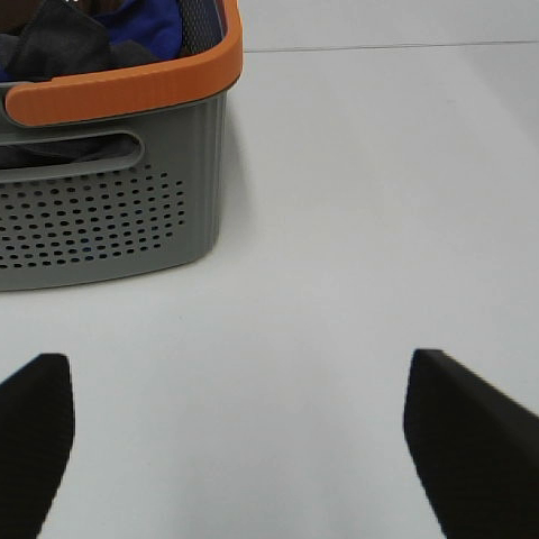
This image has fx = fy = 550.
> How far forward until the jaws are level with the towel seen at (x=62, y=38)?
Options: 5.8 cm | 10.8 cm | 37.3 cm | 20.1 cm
37.3 cm
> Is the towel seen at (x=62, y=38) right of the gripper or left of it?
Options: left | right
left
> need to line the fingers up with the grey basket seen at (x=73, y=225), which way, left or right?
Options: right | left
left
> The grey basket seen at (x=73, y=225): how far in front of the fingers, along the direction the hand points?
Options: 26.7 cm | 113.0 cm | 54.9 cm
26.7 cm
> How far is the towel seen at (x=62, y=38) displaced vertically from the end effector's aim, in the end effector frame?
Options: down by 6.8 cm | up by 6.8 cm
up by 6.8 cm
